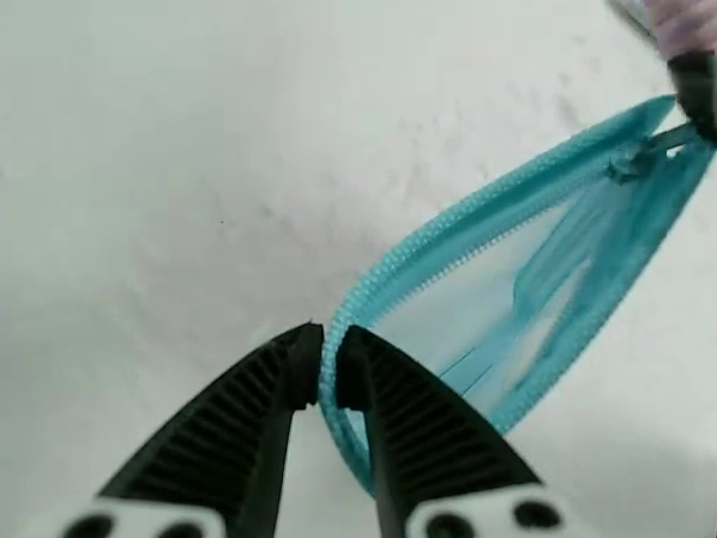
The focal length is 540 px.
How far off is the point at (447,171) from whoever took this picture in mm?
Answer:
317 millimeters
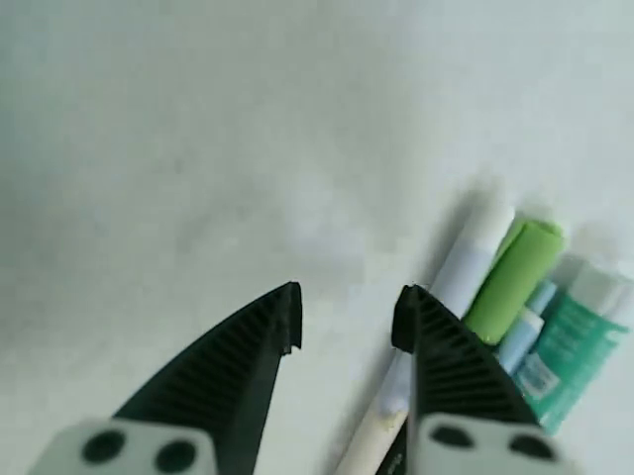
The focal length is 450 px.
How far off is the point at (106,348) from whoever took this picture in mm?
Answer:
167 millimeters
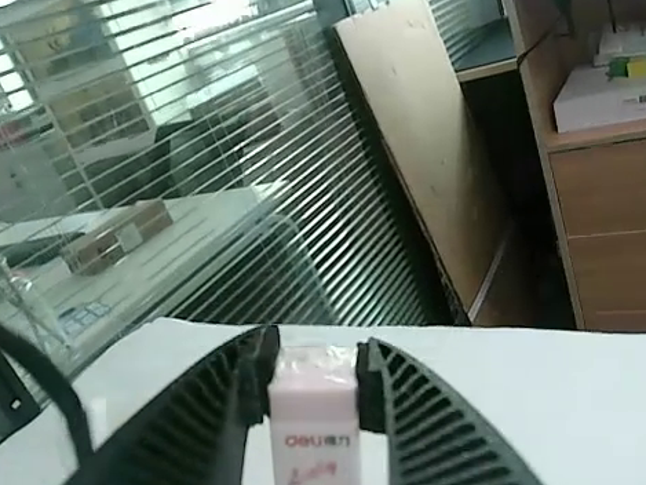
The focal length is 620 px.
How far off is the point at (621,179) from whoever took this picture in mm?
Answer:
1123 millimeters
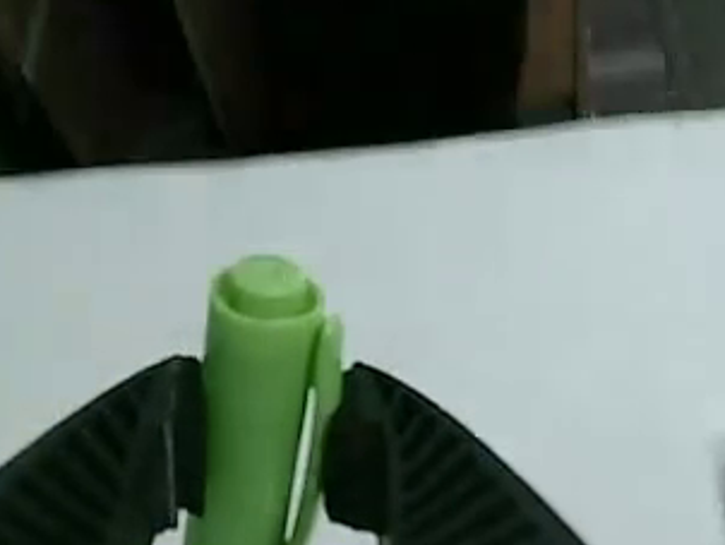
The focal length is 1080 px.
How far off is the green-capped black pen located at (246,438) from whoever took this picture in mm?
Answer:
136 millimeters
